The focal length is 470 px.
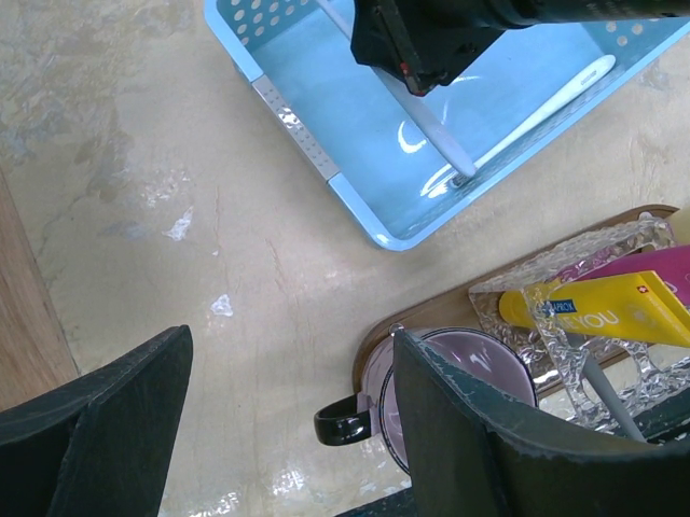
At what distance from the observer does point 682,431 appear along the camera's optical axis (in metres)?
0.396

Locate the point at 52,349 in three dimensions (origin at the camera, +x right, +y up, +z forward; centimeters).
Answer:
(-21.6, -6.7, 32.6)

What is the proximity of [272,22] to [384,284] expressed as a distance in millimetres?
225

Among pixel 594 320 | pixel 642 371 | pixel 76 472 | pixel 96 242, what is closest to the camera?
pixel 76 472

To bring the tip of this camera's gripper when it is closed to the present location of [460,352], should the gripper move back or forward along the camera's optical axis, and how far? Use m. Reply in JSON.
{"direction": "forward", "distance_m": 0.129}

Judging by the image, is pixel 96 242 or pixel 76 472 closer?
pixel 76 472

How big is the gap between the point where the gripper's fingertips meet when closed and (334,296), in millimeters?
222

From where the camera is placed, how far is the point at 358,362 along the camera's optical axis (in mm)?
355

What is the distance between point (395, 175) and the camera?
382 millimetres

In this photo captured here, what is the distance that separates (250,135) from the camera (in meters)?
0.373

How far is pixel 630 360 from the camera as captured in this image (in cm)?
28.1

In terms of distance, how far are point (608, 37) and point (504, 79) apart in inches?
3.56

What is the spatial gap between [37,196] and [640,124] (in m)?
0.506

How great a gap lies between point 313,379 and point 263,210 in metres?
0.139

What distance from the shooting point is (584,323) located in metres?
0.262

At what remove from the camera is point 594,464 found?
0.045m

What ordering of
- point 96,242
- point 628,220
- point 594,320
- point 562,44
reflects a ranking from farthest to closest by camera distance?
point 562,44 > point 628,220 > point 96,242 > point 594,320

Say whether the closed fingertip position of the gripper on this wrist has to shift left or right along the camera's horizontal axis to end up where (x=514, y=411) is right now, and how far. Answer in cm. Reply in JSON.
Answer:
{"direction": "right", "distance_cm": 4.7}

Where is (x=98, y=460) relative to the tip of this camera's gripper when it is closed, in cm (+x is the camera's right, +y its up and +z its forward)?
(-2.7, -1.1, -6.8)

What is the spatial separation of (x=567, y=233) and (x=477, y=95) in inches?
5.43

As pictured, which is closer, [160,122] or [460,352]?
[460,352]

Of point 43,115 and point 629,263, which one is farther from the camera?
point 43,115

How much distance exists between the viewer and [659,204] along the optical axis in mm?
412

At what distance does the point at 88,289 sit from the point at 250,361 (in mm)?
137

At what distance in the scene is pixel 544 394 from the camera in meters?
0.366

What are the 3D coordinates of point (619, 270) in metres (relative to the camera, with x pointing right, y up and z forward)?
(0.153, -0.007, 0.269)

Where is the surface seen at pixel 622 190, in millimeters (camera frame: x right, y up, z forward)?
(235, 58, 409)
